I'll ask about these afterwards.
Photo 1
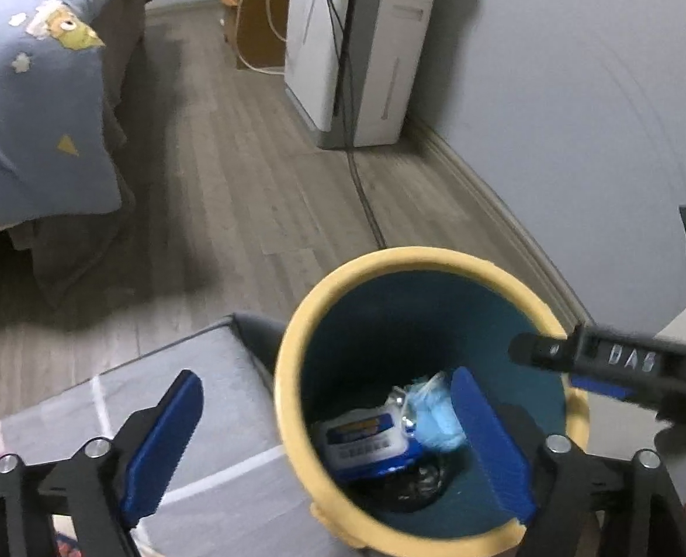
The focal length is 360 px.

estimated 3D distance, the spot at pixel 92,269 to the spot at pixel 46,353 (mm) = 183
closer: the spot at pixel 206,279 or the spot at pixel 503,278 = spot at pixel 503,278
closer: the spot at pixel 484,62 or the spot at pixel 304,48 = spot at pixel 484,62
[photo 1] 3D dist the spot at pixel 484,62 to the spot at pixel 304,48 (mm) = 452
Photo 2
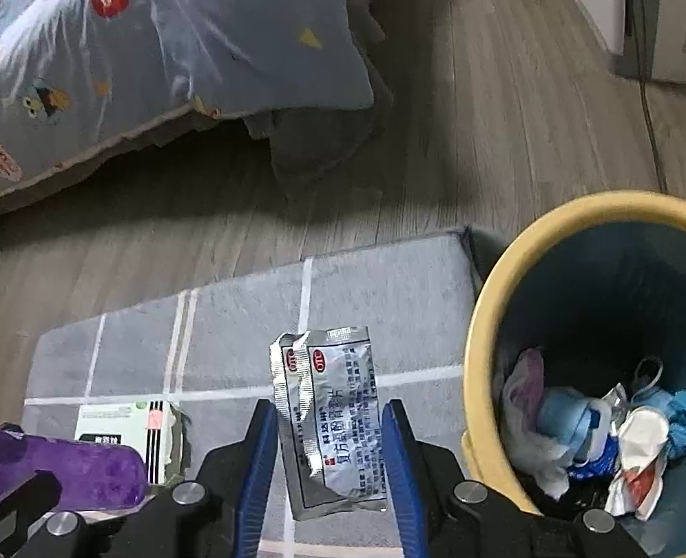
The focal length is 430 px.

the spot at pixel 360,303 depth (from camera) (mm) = 316
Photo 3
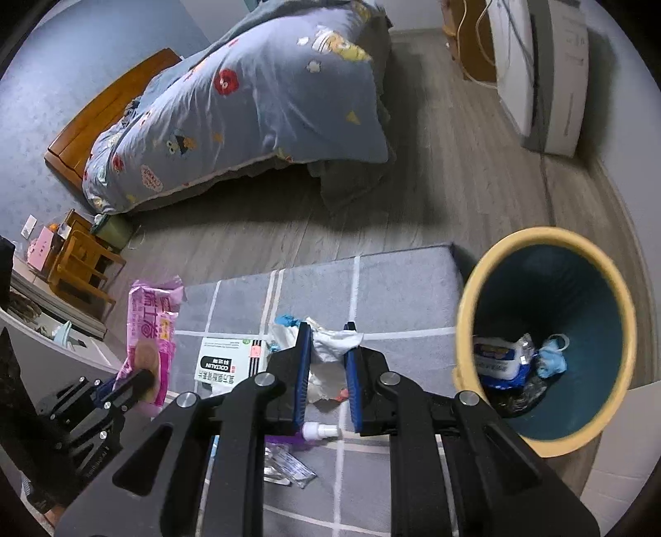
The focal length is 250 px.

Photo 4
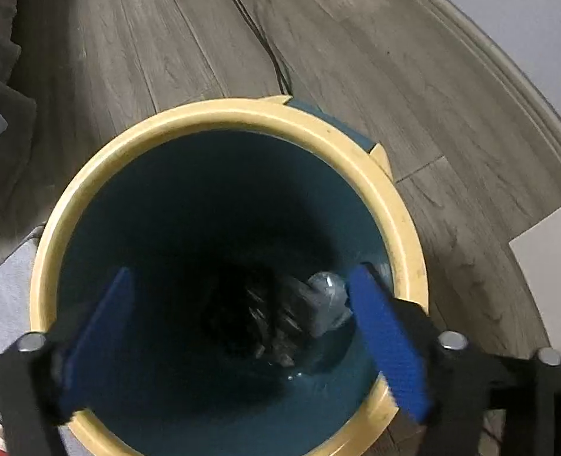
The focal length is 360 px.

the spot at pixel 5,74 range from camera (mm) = 556
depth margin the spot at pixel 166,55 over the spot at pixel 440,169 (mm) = 152
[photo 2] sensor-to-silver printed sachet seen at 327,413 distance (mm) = 119
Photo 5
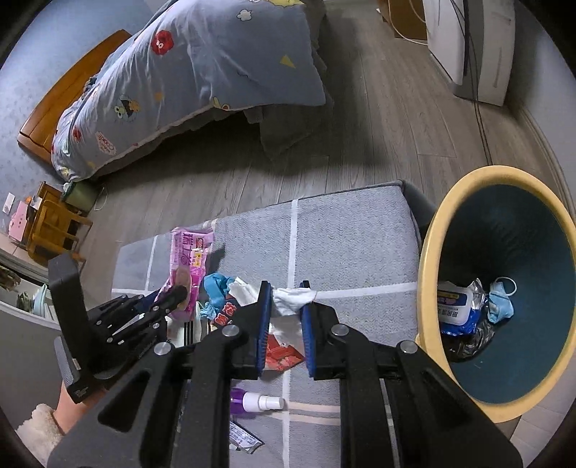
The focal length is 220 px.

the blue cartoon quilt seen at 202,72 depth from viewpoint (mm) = 382
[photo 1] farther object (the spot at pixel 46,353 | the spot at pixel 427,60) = spot at pixel 427,60
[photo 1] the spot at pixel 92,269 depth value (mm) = 550
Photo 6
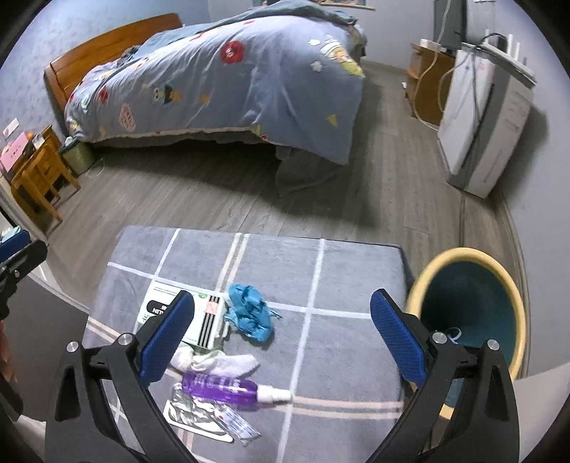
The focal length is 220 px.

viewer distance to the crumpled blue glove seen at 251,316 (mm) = 244
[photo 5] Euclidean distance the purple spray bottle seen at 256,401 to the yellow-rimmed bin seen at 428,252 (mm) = 206
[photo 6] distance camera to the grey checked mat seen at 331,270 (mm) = 296
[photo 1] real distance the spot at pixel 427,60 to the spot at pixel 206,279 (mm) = 753
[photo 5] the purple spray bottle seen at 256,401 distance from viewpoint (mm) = 168
